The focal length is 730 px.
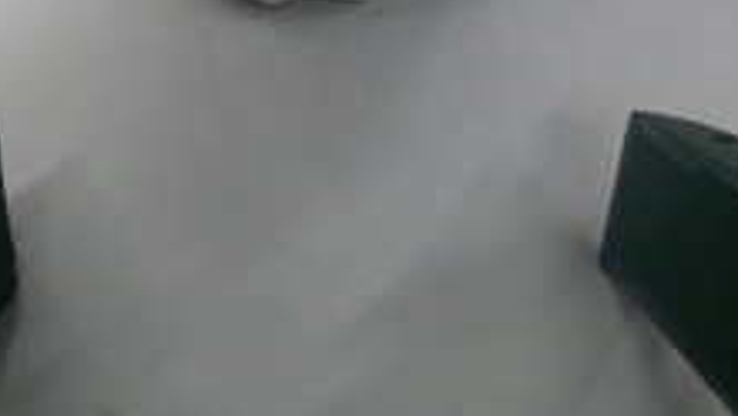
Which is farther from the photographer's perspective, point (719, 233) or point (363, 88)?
point (363, 88)

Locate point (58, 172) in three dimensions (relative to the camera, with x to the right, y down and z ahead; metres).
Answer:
(-0.046, -0.005, 0.102)

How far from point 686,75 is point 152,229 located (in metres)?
0.09

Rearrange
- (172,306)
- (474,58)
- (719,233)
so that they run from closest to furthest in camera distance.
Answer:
(719,233) < (172,306) < (474,58)

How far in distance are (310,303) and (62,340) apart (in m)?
0.03

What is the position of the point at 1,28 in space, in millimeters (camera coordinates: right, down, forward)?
(-59, -29, 108)

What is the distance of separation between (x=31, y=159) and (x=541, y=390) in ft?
0.26

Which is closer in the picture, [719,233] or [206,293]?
[719,233]

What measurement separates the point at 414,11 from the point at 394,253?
0.04 meters

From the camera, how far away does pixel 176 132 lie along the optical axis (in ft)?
0.35

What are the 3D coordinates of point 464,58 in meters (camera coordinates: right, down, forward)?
(0.015, -0.024, 0.119)

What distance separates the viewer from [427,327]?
103 mm

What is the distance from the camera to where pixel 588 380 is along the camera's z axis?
0.340ft

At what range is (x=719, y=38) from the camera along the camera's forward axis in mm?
127

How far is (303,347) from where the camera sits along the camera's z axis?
9.9 centimetres

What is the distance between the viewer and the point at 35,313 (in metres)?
0.10

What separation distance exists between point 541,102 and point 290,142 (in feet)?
0.13

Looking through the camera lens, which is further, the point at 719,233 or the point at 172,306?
the point at 172,306

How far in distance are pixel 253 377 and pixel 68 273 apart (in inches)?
1.15

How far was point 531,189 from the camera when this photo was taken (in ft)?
0.37

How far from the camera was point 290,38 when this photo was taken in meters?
0.12

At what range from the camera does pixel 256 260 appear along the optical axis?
102 millimetres

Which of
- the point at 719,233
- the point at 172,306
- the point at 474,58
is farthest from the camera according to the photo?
the point at 474,58
